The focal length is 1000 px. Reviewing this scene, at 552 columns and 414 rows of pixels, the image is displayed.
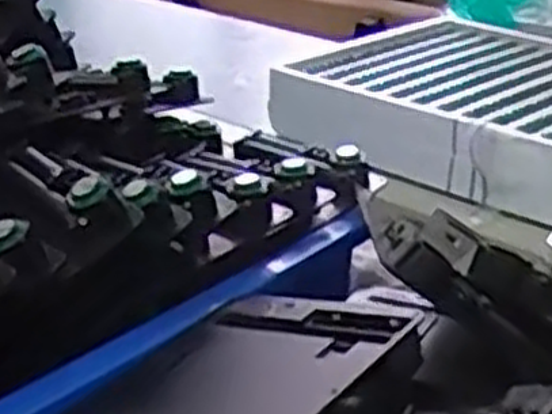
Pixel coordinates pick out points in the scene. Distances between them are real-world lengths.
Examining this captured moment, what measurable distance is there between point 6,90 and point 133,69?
3.96 inches

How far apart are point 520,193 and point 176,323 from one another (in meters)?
0.386

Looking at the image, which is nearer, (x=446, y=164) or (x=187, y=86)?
(x=187, y=86)

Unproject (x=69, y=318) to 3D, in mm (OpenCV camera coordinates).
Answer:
(-91, 49, 444)

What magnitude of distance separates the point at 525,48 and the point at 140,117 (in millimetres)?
534

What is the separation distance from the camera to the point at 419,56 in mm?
1001

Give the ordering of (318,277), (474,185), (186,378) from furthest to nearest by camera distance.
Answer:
1. (474,185)
2. (318,277)
3. (186,378)

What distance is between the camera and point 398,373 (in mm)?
420

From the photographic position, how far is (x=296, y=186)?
578 millimetres

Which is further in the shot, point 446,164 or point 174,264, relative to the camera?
point 446,164

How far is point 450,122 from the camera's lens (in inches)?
31.00

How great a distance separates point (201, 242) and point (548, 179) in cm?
34.9

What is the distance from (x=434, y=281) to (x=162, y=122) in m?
0.246

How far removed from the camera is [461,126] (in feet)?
2.538

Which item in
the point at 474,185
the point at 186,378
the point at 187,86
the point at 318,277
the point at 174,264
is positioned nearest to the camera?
the point at 186,378

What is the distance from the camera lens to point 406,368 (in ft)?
1.403

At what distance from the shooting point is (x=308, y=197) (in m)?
0.580

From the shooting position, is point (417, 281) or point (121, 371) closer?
point (121, 371)

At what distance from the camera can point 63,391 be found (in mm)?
420

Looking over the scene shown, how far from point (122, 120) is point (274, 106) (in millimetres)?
320

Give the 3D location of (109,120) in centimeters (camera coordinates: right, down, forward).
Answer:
(-10.4, -5.4, 61.7)

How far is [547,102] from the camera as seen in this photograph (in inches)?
34.88

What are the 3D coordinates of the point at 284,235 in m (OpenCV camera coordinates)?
(0.005, 0.016, 0.556)
